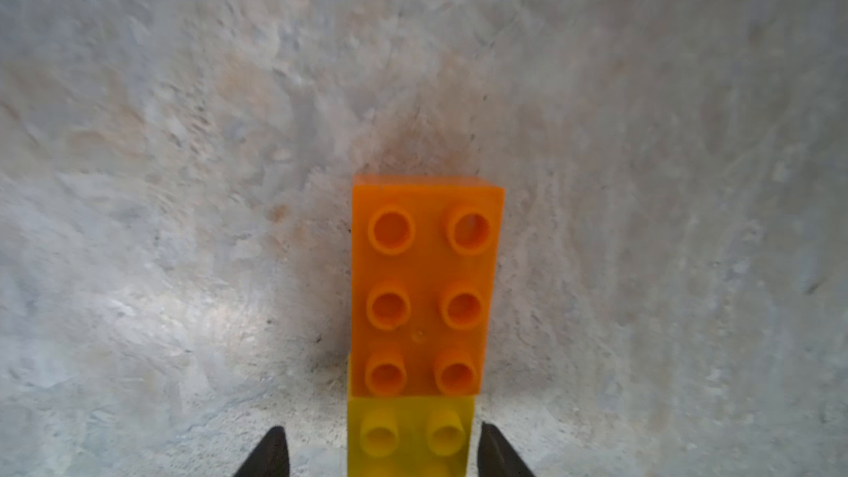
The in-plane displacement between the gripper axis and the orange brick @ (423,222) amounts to 0.3 inches right and 2.2 inches up.
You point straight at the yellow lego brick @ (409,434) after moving 0.3 inches right and 0.3 inches up.
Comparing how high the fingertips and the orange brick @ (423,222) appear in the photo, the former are lower.
